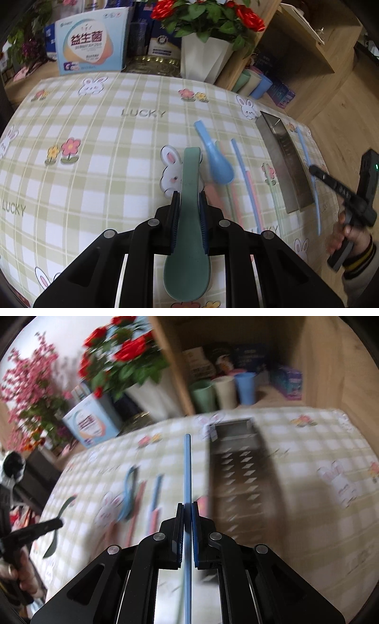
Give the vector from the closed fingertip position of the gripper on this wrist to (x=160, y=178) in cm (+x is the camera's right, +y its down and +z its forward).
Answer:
(-4.2, -0.2, 9.0)

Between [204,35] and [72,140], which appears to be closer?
[72,140]

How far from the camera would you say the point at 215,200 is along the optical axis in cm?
21.9

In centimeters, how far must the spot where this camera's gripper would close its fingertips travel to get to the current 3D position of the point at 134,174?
11.5

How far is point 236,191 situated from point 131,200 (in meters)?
0.18

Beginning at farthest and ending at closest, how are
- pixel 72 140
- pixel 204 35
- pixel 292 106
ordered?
pixel 292 106 → pixel 204 35 → pixel 72 140

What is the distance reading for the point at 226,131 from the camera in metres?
0.33

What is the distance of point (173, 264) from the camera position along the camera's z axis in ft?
0.25

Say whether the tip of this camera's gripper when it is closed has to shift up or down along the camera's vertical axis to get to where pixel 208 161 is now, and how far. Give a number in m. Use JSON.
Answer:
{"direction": "up", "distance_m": 0.027}

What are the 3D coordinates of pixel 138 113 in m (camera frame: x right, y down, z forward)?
(-0.101, -0.090, 0.278)

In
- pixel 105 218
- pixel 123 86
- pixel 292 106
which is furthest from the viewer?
pixel 292 106

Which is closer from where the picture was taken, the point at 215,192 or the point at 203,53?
the point at 215,192

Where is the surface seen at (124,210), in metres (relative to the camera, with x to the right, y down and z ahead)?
(-0.088, 0.073, 0.179)

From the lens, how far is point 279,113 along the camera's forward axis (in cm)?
50.8

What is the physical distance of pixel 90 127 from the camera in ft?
0.75

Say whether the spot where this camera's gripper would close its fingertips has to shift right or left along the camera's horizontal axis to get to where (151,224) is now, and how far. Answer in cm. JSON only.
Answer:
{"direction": "left", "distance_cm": 1.9}

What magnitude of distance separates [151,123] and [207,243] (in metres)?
0.25

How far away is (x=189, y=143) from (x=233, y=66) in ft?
0.99

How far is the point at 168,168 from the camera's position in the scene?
233 millimetres

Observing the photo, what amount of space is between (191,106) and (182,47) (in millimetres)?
206

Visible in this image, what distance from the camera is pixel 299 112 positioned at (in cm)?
53.1

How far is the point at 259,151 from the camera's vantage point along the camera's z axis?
1.073ft

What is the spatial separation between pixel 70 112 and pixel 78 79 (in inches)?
6.07

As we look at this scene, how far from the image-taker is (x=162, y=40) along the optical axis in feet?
1.51

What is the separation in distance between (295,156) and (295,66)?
22.50 inches

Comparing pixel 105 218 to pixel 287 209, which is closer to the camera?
pixel 105 218

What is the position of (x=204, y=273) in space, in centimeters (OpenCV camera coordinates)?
(1.0, 7.4, 7.1)
